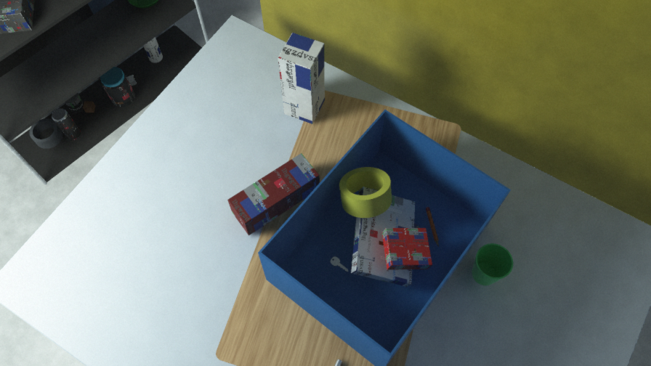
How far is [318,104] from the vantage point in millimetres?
1377

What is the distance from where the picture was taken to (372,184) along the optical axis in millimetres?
1221

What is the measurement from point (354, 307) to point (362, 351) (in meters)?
0.102

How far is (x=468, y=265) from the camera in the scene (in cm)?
124.0

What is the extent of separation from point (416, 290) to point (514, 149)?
0.566m

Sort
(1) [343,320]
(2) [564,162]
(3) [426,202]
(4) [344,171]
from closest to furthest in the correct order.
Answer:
(1) [343,320], (4) [344,171], (3) [426,202], (2) [564,162]

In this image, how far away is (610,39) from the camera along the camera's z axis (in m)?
1.121

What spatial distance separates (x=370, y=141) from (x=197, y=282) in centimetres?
47.1

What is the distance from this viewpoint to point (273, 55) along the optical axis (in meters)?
1.487

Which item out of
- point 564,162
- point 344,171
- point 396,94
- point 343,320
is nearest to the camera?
point 343,320

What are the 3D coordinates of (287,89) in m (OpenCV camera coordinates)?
(-0.085, -0.209, 1.306)

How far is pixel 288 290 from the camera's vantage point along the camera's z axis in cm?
114.6

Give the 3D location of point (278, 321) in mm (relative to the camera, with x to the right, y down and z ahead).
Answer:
(-95, 282, 1186)

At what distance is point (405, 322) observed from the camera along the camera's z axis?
46.54 inches

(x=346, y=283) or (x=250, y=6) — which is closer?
(x=346, y=283)

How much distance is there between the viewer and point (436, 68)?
1474 mm

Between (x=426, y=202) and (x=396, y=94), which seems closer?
(x=426, y=202)

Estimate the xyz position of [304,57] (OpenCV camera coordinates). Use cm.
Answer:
(-4.5, -26.3, 121.5)

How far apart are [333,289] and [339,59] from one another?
742 mm

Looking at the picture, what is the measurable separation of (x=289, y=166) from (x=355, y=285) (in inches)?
11.45

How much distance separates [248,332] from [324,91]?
22.85 inches

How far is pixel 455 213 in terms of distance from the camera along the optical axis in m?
1.288

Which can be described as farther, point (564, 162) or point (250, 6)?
point (250, 6)
